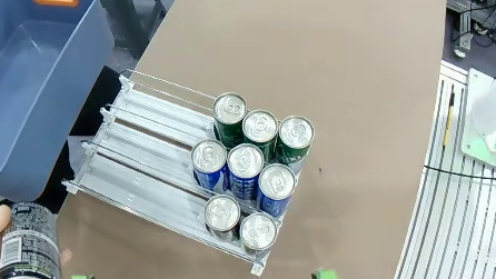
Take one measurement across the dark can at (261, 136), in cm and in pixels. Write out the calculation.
Real size ≈ 4.6 cm
Endpoints: (244, 136), (276, 136)
Size in the image = 276 − 244 = 32 px
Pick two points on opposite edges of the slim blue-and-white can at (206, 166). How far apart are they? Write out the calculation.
Real size ≈ 4.5 cm
Endpoints: (194, 167), (226, 165)
Size in the image = √((226 − 194)² + (167 − 165)²) = 32 px
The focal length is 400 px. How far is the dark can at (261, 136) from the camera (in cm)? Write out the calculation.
Depth = focal length × real size / size in the image = 400 × 4.6 / 32 = 57.5 cm
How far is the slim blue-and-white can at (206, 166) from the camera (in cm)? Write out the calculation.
Depth = focal length × real size / size in the image = 400 × 4.5 / 32 = 56.2 cm
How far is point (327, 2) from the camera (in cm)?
81.1
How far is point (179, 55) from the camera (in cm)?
79.3
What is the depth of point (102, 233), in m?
0.683
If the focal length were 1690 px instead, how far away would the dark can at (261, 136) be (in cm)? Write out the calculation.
Depth = focal length × real size / size in the image = 1690 × 4.6 / 32 = 242.9 cm
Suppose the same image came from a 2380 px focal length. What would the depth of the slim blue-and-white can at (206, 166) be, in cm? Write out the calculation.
Depth = focal length × real size / size in the image = 2380 × 4.5 / 32 = 334.7 cm
